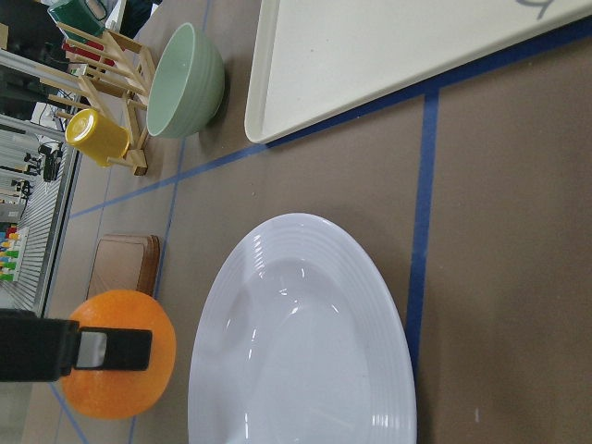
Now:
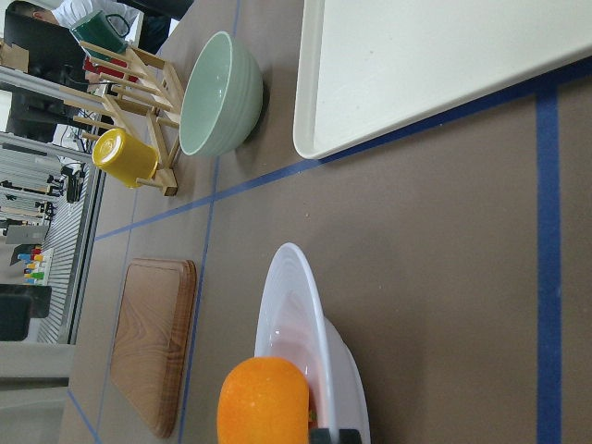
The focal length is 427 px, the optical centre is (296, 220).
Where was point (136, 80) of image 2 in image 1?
[111, 63]
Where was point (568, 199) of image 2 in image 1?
[438, 180]
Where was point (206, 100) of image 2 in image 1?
[174, 86]
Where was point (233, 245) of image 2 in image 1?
[192, 221]
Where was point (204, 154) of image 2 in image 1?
[168, 136]
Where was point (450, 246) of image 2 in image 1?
[357, 219]
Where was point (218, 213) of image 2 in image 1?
[181, 191]
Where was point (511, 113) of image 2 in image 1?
[407, 109]
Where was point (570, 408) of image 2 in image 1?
[424, 343]
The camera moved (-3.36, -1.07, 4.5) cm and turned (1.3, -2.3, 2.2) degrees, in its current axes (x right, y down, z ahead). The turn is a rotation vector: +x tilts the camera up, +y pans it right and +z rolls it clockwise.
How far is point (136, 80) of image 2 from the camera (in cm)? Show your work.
Same point in image 1: (111, 63)
Lens distortion: small
Without the rotation = (111, 63) rotated by (-1.3, 2.3, -2.2) degrees = (127, 83)
Parallax in x = 127 - 136 = -9 px, too small to triangulate
Estimated depth ≈ 77.0 cm
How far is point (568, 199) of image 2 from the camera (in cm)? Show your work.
Same point in image 1: (438, 180)
Lens distortion: small
Without the rotation = (438, 180) rotated by (-1.3, 2.3, -2.2) degrees = (456, 183)
Parallax in x = 456 - 568 = -112 px
Pixels from centre = 456 - 296 = 160 px
Depth = (focal length × move right - pixels from centre × move ahead) / parallax = (427 × (-3.36) - 160 × 4.5) / (-112) = (-1434.72 - 720) / (-112) = -2154.72 / (-112) = 19.2 cm
